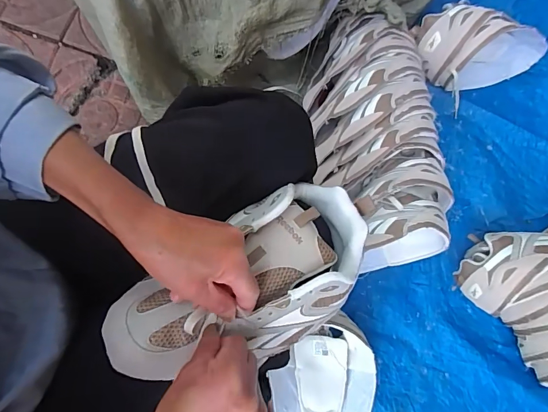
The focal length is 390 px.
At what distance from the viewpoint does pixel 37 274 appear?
1.132 ft

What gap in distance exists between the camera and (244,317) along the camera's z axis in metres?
0.315

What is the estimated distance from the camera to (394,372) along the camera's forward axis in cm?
66.3

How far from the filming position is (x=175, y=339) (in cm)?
32.1

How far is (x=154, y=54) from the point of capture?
2.135ft

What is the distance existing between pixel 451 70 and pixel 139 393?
0.713 meters

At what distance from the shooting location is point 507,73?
2.716 ft

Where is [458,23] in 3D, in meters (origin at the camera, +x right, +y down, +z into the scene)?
(0.327, -0.322, 0.688)

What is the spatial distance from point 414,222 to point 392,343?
226 mm

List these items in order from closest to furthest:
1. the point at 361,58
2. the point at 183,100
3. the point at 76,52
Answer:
the point at 183,100 < the point at 361,58 < the point at 76,52

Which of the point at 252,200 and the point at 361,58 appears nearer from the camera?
the point at 252,200

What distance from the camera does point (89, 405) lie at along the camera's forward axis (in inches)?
14.56

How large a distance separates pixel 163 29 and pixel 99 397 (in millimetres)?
558

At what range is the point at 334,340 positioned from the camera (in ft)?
2.100

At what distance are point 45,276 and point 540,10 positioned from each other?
1095 mm

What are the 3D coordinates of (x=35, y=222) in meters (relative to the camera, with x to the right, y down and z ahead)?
(-0.270, 0.019, 0.439)

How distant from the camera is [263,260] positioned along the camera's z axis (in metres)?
0.340

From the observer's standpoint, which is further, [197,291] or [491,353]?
[491,353]

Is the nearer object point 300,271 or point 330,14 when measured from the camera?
point 300,271

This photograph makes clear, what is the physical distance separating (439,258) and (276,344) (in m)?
0.477

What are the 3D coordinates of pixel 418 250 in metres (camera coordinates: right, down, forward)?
(0.267, 0.081, 0.717)

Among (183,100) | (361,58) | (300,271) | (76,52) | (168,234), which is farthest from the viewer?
(76,52)

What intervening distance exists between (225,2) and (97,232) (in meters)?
0.408
